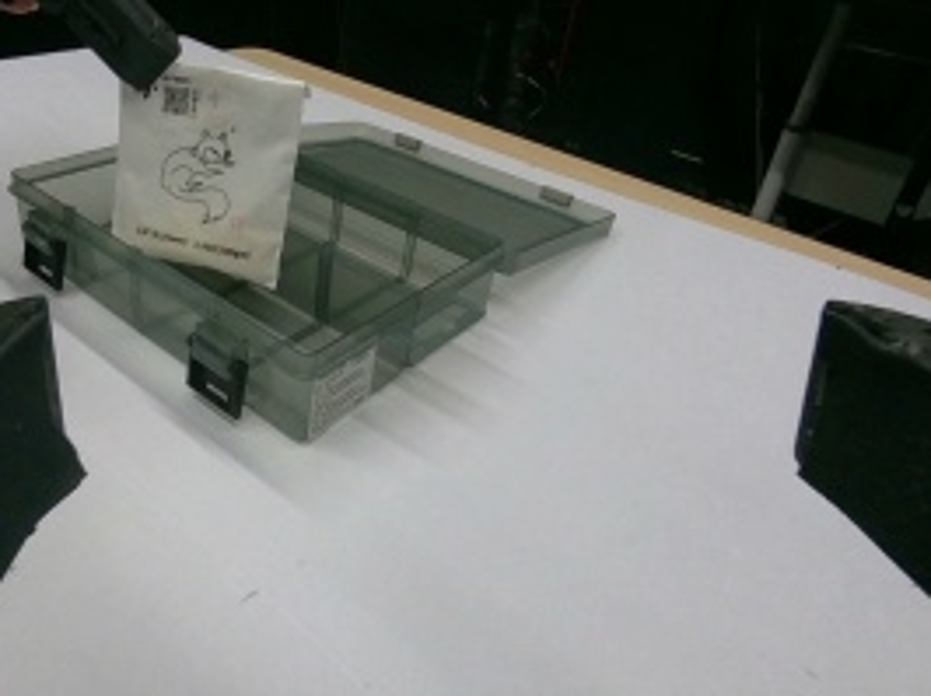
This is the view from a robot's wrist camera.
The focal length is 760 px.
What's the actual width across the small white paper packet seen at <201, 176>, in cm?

7.5

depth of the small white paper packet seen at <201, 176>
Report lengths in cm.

30.9

